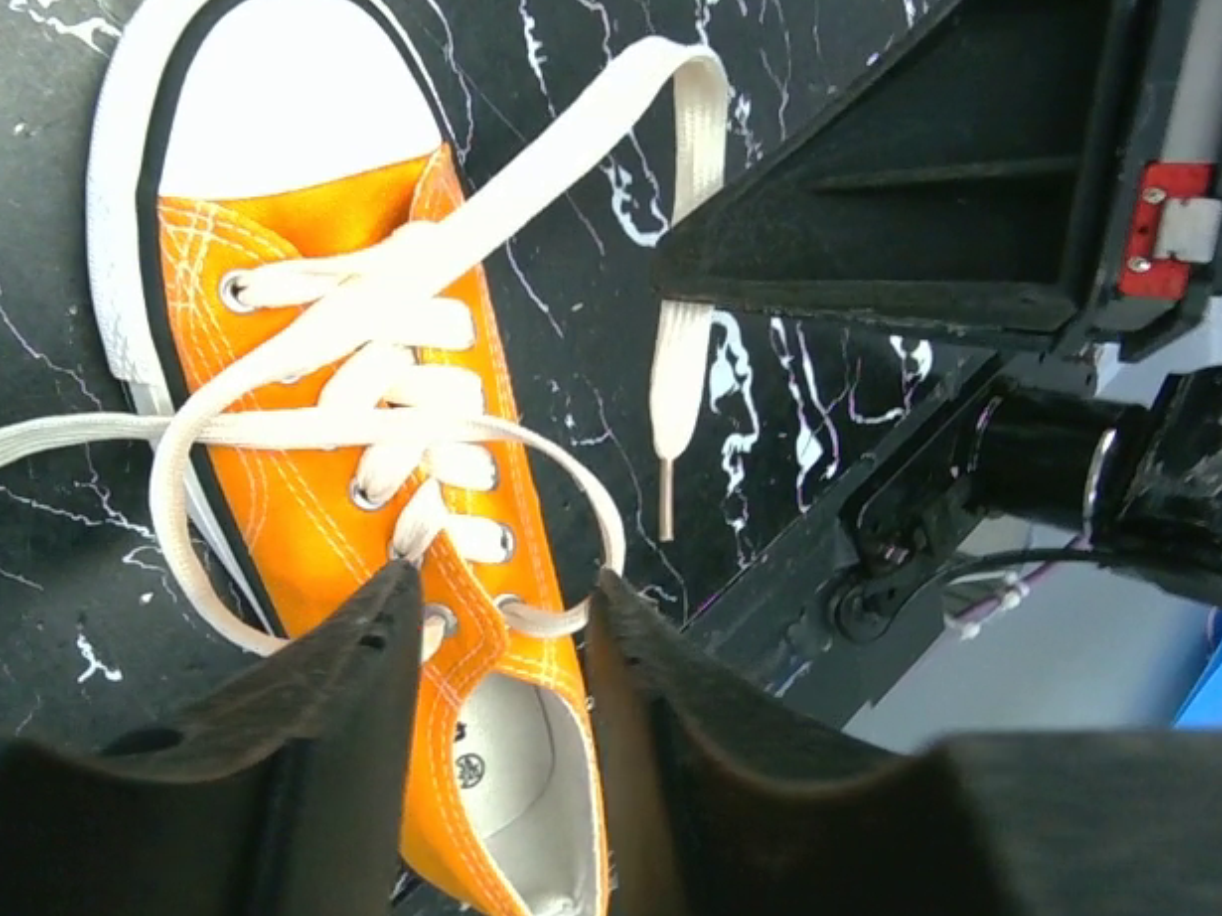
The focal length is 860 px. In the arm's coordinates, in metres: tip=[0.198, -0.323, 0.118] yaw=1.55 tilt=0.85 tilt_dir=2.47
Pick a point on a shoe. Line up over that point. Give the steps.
Shoe: at (291, 239)
Going straight down, the gripper lands at: (365, 507)
Gap right in the picture ≈ -0.012 m
Gap up in the picture ≈ 0.059 m
Picture right, in the arm's axes = (cos(yaw), sin(yaw)) = (cos(1.55), sin(1.55)) = (0.021, 1.000)
Picture up, in the arm's axes = (-sin(yaw), cos(yaw)) = (-1.000, 0.021)
Move = gap right × picture right + gap up × picture up = -0.012 × (0.021, 1.000) + 0.059 × (-1.000, 0.021) = (-0.059, -0.011) m
Target = tip + move = (0.198, -0.323) + (-0.059, -0.011) = (0.139, -0.334) m
Distance to move = √((-0.059)² + (-0.011)²) = 0.060 m
Lined up before the move (within 0.02 m)? 0.060 ≥ 0.02, so no
